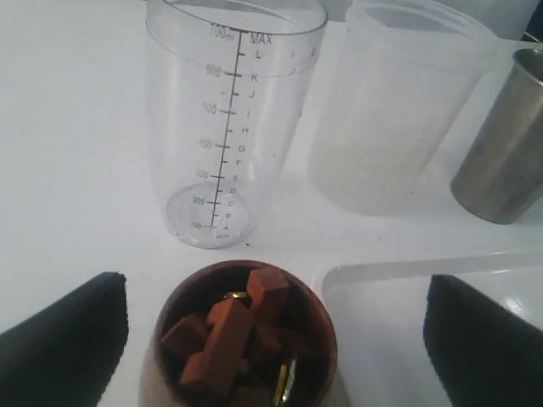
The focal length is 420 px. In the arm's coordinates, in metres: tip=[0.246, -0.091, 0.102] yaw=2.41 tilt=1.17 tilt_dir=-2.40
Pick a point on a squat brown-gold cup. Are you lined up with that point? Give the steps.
Squat brown-gold cup: at (246, 339)
Spot straight below the gripper: (249, 354)
Error right in the image ≈ -0.002 m
Error up in the image ≈ 0.005 m
Image right, in the arm's axes = (cos(yaw), sin(yaw)) = (cos(2.41), sin(2.41)) = (-0.744, 0.668)
Image up, in the arm's axes = (-sin(yaw), cos(yaw)) = (-0.668, -0.744)
Move = error right · image right + error up · image up = -0.002 · (-0.744, 0.668) + 0.005 · (-0.668, -0.744) = (-0.002, -0.005) m
Goal = tip + move = (0.246, -0.091) + (-0.002, -0.005) = (0.244, -0.096) m
Length of the move = √((-0.002)² + (-0.005)²) = 0.005 m
Lined up (within 0.02 m)? 0.005 < 0.02, so yes
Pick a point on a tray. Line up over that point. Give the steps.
Tray: at (382, 339)
Spot straight below the gripper: (249, 354)
Error right in the image ≈ 0.093 m
Error up in the image ≈ 0.052 m
Image right, in the arm's axes = (cos(yaw), sin(yaw)) = (cos(2.41), sin(2.41)) = (-0.744, 0.668)
Image up, in the arm's axes = (-sin(yaw), cos(yaw)) = (-0.668, -0.744)
Move = error right · image right + error up · image up = 0.093 · (-0.744, 0.668) + 0.052 · (-0.668, -0.744) = (-0.104, 0.023) m
Goal = tip + move = (0.246, -0.091) + (-0.104, 0.023) = (0.142, -0.068) m
Length of the move = √((-0.104)² + 0.023²) = 0.107 m
Lined up already (within 0.02 m)? 0.107 ≥ 0.02, so no
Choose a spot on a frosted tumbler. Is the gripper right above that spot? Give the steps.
Frosted tumbler: at (399, 110)
Spot straight below the gripper: (249, 354)
Error right in the image ≈ 0.088 m
Error up in the image ≈ 0.162 m
Image right, in the arm's axes = (cos(yaw), sin(yaw)) = (cos(2.41), sin(2.41)) = (-0.744, 0.668)
Image up, in the arm's axes = (-sin(yaw), cos(yaw)) = (-0.668, -0.744)
Move = error right · image right + error up · image up = 0.088 · (-0.744, 0.668) + 0.162 · (-0.668, -0.744) = (-0.174, -0.062) m
Goal = tip + move = (0.246, -0.091) + (-0.174, -0.062) = (0.072, -0.153) m
Length of the move = √((-0.174)² + (-0.062)²) = 0.185 m
Lined up (within 0.02 m)? 0.185 ≥ 0.02, so no
